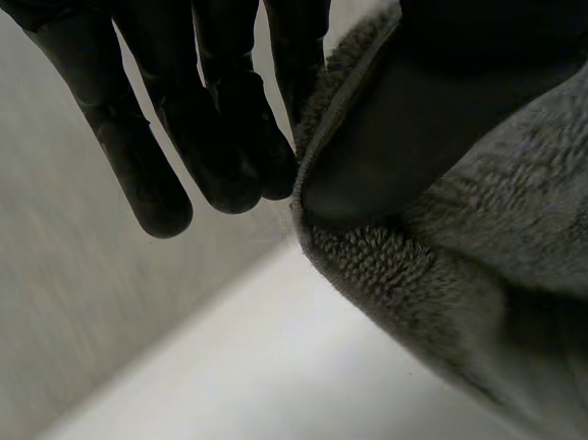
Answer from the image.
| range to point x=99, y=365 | 50.4 cm |
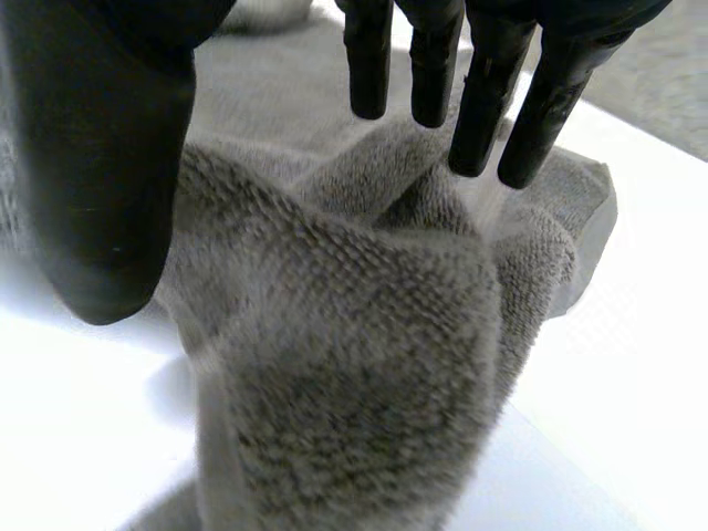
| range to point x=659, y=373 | 29.8 cm |
